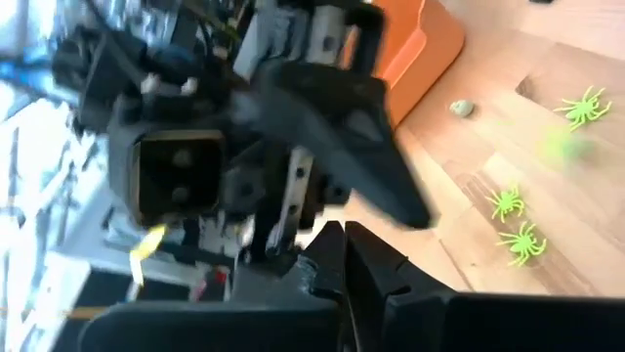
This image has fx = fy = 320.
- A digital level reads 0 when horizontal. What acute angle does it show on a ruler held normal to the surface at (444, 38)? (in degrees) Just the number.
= 0
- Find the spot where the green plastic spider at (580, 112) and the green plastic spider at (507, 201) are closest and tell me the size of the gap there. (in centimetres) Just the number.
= 5.3
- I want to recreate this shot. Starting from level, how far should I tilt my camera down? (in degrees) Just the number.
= 22
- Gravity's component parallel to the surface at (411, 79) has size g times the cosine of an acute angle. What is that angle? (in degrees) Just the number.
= 0
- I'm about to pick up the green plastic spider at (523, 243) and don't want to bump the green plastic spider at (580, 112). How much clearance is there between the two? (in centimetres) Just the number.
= 7.3
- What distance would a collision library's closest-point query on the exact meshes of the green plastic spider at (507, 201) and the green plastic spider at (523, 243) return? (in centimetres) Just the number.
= 0.9
